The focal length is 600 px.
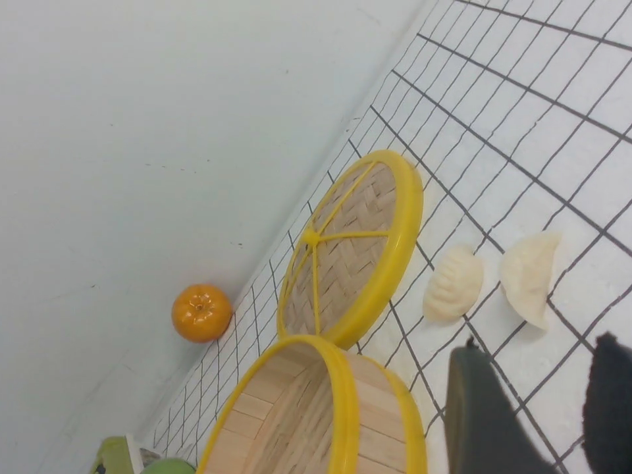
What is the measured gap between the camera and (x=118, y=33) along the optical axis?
26.30 inches

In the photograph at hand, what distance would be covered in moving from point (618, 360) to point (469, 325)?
29.6 centimetres

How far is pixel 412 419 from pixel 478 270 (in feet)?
0.351

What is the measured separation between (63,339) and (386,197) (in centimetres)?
56.4

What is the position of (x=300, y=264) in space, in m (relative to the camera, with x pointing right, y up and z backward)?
(-0.016, -0.028, -0.598)

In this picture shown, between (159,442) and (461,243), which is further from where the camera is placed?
(159,442)

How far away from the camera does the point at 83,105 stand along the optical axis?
0.698 metres

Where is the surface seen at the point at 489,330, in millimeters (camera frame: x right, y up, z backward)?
(107, -58, -371)

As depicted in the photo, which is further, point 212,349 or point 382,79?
point 212,349

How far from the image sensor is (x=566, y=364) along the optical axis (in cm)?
31.1

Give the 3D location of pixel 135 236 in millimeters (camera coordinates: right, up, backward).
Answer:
(-241, 0, -794)

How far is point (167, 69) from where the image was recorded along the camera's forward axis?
2.287ft

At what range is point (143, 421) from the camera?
0.954 m

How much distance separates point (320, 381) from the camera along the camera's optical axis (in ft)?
1.565

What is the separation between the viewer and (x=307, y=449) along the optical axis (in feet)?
1.444

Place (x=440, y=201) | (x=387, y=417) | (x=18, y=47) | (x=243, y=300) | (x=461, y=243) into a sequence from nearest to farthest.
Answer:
(x=387, y=417) → (x=461, y=243) → (x=440, y=201) → (x=18, y=47) → (x=243, y=300)

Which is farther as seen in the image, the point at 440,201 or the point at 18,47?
the point at 18,47

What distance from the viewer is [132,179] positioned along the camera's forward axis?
0.754 meters

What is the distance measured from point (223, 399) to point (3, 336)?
341 mm

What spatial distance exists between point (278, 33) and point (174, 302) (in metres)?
0.383

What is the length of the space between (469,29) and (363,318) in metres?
0.296

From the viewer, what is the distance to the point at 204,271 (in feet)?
2.761

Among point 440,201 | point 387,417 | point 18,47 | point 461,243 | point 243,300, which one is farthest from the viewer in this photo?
point 243,300
